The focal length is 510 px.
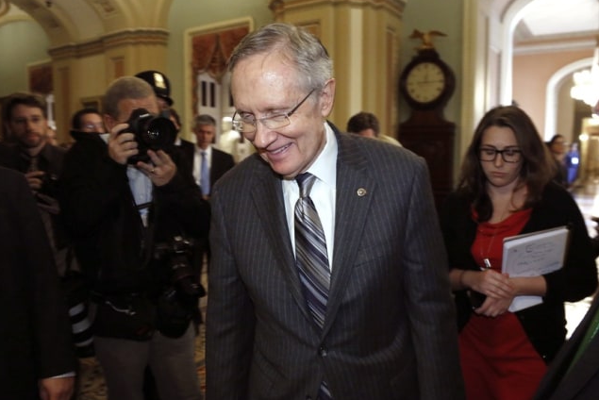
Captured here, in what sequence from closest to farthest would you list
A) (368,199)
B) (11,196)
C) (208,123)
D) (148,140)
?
1. (368,199)
2. (11,196)
3. (148,140)
4. (208,123)

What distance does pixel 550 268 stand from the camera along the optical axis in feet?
6.17

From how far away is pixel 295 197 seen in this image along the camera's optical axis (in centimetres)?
139

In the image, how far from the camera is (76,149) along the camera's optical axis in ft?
6.79

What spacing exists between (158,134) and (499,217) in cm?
135

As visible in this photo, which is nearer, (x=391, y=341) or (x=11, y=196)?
(x=391, y=341)

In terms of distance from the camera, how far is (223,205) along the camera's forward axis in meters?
1.44

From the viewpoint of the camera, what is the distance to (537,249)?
70.7 inches

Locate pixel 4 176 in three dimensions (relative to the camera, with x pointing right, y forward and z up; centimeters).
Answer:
(-93, 163, 7)

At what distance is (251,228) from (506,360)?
1.14 metres

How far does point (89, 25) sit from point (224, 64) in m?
3.44

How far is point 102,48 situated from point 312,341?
979cm

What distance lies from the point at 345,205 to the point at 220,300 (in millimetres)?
457

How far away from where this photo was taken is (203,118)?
17.7ft

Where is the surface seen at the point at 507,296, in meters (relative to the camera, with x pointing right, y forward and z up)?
(0.74, 1.80, -0.35)

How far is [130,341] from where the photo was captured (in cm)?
200

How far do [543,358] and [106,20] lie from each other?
9451mm

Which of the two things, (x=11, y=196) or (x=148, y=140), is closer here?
(x=11, y=196)

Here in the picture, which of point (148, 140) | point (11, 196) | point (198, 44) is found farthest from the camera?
point (198, 44)

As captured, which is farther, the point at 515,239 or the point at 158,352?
the point at 158,352

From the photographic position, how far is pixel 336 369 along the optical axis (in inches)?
50.2

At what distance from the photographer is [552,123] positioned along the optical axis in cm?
1667

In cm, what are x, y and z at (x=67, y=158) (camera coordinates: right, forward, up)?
(-94, 209, 17)
